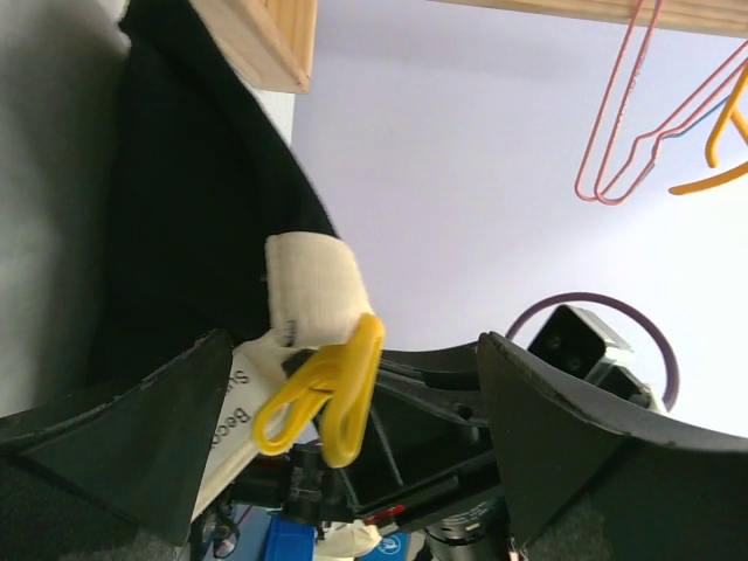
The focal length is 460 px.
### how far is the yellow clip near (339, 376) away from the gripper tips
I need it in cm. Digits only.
1.4

